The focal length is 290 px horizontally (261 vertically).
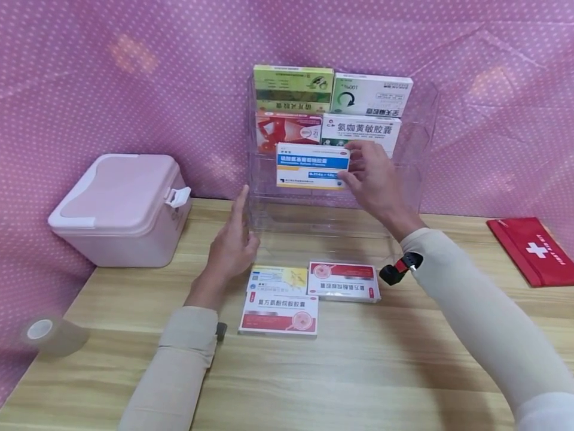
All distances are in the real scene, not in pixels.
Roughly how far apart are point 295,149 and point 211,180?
0.928 ft

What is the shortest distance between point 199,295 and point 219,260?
6.3 cm

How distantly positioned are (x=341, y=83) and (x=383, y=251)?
0.364 metres

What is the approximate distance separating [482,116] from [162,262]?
67.9cm

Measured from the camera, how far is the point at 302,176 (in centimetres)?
50.5

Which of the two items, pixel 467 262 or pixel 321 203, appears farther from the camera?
pixel 321 203

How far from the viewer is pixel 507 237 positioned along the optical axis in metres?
0.632

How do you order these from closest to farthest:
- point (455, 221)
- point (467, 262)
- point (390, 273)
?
point (467, 262) → point (390, 273) → point (455, 221)

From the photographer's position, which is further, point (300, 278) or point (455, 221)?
point (455, 221)

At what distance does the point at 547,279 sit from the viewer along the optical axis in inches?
21.65

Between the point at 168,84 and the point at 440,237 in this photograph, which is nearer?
the point at 440,237

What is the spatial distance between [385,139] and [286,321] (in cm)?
38.9

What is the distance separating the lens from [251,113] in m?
0.487

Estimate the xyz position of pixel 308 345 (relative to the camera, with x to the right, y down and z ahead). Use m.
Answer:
(0.037, 0.242, 0.481)

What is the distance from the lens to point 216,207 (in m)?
0.724

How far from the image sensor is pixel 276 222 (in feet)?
2.123

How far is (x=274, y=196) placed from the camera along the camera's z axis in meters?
0.713

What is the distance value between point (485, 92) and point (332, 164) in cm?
29.9

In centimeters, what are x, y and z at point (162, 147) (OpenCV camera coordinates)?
(-26.3, -15.9, 63.6)

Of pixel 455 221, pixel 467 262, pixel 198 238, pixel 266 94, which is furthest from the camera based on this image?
pixel 455 221

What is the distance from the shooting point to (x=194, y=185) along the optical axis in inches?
28.61

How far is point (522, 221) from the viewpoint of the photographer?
2.181ft

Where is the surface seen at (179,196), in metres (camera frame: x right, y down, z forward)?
(-0.211, -0.042, 0.587)
